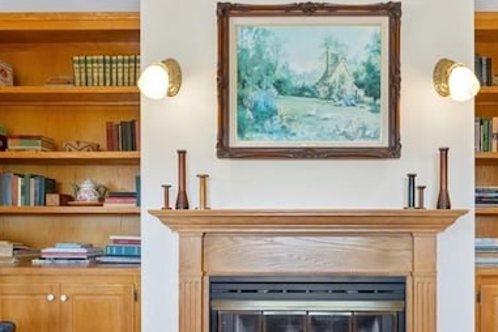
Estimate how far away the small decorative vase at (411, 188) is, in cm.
261.5
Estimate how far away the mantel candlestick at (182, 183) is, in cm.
261.1
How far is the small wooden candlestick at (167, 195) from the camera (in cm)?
264.1
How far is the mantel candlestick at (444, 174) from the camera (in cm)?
258.6
